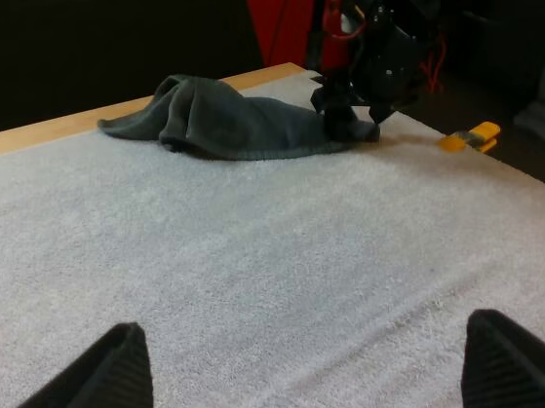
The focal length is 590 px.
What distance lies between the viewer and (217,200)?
61.9cm

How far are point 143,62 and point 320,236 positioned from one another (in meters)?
0.769

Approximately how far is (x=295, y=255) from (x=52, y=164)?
0.294m

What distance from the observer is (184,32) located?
1.247 metres

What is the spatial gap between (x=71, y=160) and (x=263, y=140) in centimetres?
21.7

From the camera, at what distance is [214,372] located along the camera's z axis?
1.428ft

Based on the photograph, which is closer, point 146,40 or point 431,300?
point 431,300

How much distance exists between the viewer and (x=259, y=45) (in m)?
1.428

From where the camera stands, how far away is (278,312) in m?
0.490

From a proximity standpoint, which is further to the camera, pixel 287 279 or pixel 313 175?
pixel 313 175

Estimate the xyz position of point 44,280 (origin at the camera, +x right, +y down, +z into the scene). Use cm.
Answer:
(-19.1, 6.5, 50.3)

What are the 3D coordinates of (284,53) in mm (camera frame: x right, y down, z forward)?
(29, -377, 1491)

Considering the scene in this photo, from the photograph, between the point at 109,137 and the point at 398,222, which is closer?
the point at 398,222

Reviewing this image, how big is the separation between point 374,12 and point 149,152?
292 mm

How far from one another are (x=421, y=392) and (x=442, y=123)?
1.005m

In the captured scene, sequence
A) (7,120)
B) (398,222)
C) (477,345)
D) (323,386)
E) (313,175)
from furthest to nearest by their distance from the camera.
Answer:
(7,120) → (313,175) → (398,222) → (323,386) → (477,345)

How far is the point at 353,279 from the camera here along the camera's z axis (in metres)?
0.530

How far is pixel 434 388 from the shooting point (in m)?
0.438

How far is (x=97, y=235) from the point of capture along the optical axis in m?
0.557

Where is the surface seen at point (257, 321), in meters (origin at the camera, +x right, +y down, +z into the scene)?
(-0.012, 0.095, 0.479)

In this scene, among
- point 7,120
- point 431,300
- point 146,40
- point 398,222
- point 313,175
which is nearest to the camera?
point 431,300

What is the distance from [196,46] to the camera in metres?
1.284

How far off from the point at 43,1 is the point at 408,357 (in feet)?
2.854
